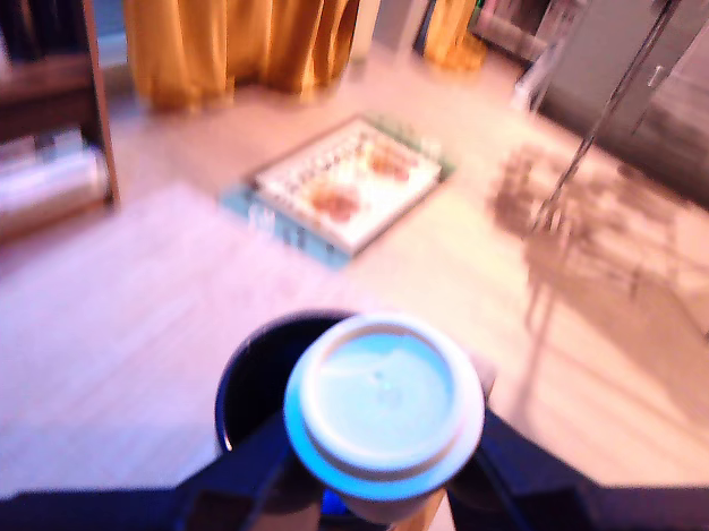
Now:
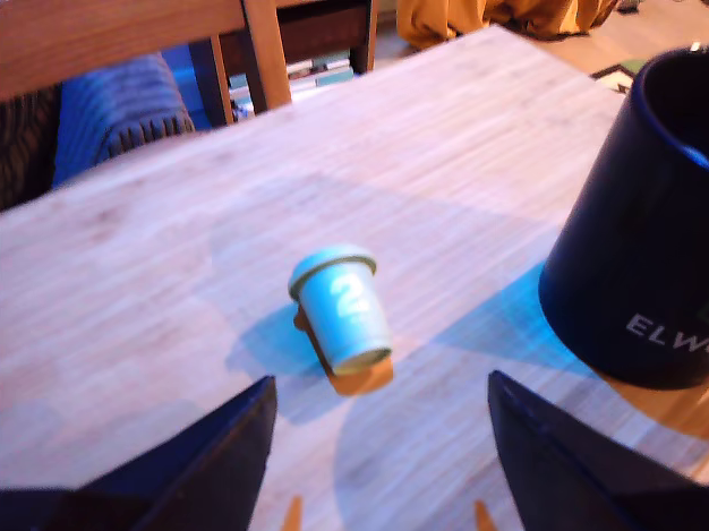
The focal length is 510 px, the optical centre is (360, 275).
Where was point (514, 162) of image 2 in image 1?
[196, 350]
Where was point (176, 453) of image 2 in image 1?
on the gripper
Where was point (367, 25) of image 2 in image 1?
[95, 97]
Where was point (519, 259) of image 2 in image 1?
hidden
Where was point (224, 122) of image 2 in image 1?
out of view
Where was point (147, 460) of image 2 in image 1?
on the gripper
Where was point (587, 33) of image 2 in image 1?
[327, 84]
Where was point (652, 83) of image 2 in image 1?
[247, 355]
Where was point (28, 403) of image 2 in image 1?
out of view
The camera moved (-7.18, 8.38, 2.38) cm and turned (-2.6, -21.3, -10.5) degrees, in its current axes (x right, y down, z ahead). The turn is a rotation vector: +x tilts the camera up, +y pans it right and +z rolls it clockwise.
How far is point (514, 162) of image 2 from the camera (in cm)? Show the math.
Same point in image 1: (196, 350)
Lens distortion: small
Without the rotation = (196, 350) rotated by (2.6, 21.3, 10.5) degrees = (382, 311)
Parallax in y = 311 - 162 = 149 px
Pixels from centre = 311 - 275 = 36 px
Depth = (focal length * move down - pixels from centre * move ahead) / parallax = (510 * 8.38 - 36 * 2.38) / 149 = (4273.8 - 85.68) / 149 = 4188.12 / 149 = 28.1 cm
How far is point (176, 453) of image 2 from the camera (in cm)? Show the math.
Same point in image 1: it moves with the camera, so can't triangulate
Depth: about 8.9 cm
